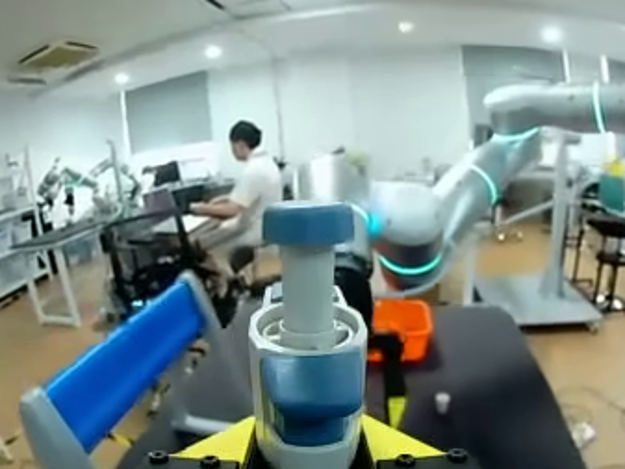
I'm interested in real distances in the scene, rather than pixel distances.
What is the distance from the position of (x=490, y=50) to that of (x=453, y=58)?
582 millimetres

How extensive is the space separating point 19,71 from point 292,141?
12.424ft

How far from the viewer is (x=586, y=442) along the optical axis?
1180mm

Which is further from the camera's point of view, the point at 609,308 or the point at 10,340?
the point at 10,340

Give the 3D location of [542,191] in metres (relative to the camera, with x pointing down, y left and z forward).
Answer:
(-0.655, -3.175, 4.781)

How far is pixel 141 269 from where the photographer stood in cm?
184.7

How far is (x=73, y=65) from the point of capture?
3.762m

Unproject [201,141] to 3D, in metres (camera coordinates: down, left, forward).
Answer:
(-1.473, 1.722, 5.880)

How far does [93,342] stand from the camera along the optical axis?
2539 mm

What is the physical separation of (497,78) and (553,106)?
5147 millimetres

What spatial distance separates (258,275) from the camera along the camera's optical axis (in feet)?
12.255

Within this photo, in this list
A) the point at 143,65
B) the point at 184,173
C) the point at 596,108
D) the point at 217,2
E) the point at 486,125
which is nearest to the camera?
the point at 596,108

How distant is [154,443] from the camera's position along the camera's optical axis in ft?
1.730

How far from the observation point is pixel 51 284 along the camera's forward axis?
4.013 m

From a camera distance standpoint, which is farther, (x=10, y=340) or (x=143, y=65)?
(x=143, y=65)

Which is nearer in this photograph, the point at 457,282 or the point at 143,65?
the point at 457,282

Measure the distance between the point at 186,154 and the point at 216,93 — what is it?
108.2 centimetres

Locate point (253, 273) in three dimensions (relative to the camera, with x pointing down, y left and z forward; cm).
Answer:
(33.6, 51.4, 337.9)

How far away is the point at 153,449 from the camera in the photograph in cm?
51.5

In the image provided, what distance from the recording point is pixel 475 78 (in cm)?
488.6

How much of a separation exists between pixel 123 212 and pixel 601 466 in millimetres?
3378

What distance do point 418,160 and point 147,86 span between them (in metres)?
4.447

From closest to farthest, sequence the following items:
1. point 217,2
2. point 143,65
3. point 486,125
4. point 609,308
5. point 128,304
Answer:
point 128,304
point 609,308
point 217,2
point 143,65
point 486,125
